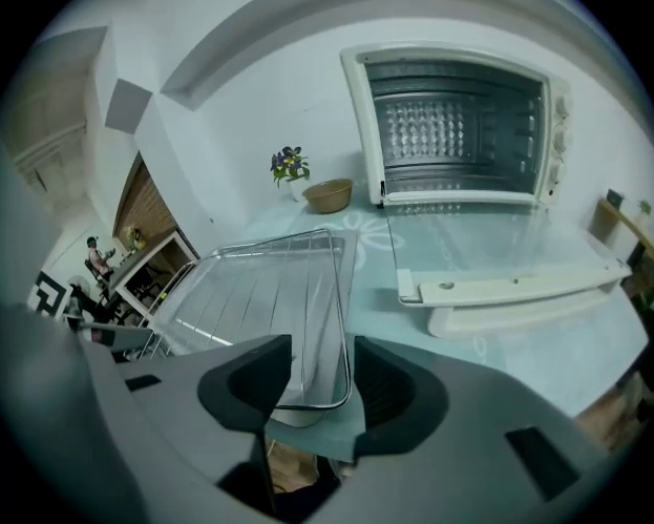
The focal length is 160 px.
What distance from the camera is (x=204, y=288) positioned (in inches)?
9.41

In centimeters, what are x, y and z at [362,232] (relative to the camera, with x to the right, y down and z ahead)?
(5.6, -4.6, 24.3)

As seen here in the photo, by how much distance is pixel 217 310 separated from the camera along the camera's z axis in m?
0.19

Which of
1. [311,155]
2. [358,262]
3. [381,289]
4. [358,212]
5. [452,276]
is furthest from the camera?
[311,155]

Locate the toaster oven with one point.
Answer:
[457, 119]

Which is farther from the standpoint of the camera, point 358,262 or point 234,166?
point 234,166

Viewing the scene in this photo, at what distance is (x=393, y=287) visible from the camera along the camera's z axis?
0.510 feet

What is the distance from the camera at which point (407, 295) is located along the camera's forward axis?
8.7 centimetres

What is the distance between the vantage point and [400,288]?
0.09 metres

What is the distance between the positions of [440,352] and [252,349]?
0.13 m

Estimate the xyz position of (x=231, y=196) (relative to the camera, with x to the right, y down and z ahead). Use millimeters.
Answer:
(-537, -364, 775)

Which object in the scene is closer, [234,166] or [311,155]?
[311,155]

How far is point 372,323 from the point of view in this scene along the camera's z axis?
0.438ft

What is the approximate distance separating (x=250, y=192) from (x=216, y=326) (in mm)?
757

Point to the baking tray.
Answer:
(294,417)

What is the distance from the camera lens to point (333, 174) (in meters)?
0.59

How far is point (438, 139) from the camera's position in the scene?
1.022 feet

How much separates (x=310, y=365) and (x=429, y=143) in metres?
0.54

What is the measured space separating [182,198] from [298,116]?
0.70 metres
